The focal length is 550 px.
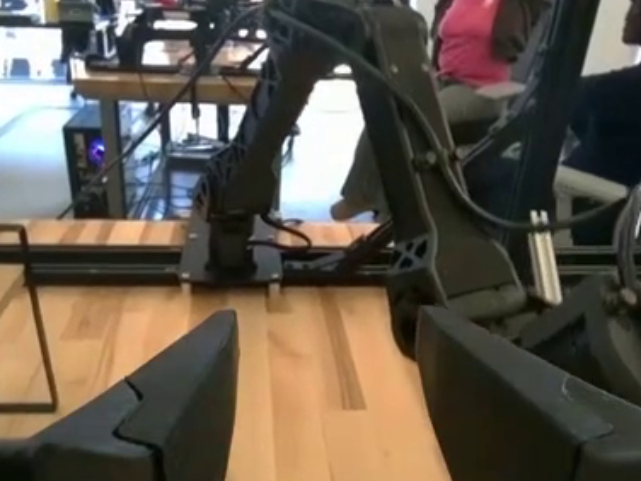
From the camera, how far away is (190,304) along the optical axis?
65.1cm

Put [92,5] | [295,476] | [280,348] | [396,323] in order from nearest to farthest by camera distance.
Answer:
[396,323] < [295,476] < [280,348] < [92,5]

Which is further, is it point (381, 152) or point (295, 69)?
point (295, 69)

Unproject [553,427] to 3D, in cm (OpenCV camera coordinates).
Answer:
(2.6, 2.1, 6.4)

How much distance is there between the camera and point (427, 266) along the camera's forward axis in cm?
32.8

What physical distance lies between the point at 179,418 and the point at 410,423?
47.8 centimetres

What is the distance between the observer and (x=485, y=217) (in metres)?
0.352

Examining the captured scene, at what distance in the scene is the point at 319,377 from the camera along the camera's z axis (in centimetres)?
55.5

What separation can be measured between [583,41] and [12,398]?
0.689 meters

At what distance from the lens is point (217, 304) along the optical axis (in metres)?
0.656

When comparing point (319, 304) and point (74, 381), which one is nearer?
point (74, 381)

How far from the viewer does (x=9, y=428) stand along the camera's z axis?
45.4 centimetres

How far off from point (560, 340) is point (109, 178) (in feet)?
6.742

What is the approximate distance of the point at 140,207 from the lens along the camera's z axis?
2.541 metres

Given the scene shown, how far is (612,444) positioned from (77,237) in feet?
2.607

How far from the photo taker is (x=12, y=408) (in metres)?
0.474

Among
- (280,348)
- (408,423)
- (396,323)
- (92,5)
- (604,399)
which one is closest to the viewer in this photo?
(604,399)

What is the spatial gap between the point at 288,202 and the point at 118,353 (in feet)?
7.513

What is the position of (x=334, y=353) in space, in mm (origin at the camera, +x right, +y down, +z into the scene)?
(14, 121, 592)

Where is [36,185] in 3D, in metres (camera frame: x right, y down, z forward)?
(-1.517, -0.295, 2.822)

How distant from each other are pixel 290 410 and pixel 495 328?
0.244m

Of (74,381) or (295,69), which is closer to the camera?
(295,69)

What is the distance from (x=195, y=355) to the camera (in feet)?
0.266
